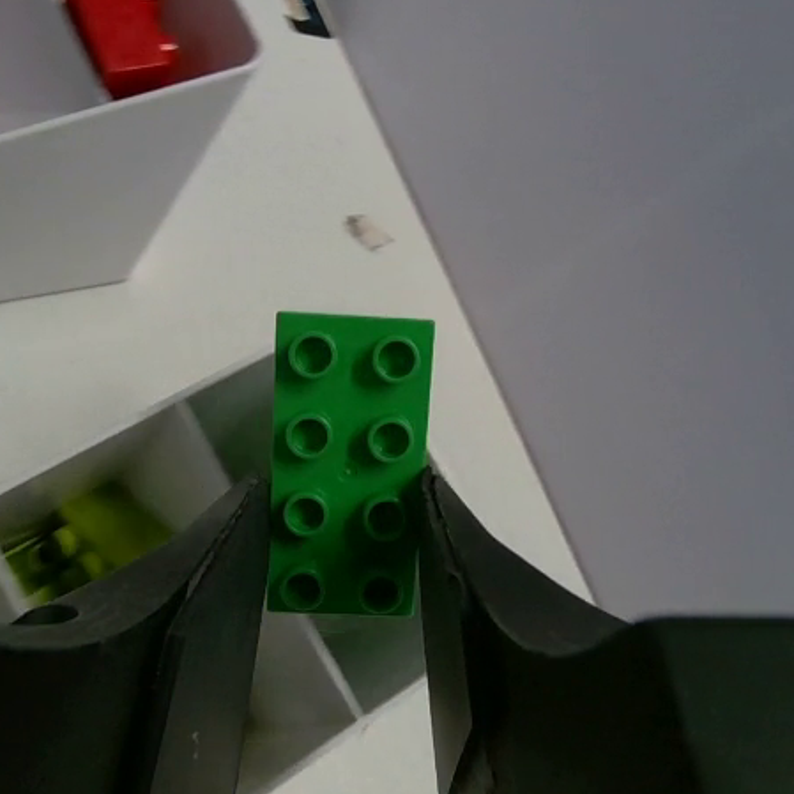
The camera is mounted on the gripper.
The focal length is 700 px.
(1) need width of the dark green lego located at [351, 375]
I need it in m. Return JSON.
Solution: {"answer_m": 0.030}
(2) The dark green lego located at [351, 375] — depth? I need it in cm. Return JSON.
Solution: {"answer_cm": 13.8}
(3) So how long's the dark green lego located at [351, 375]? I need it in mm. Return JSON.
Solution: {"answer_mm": 60}
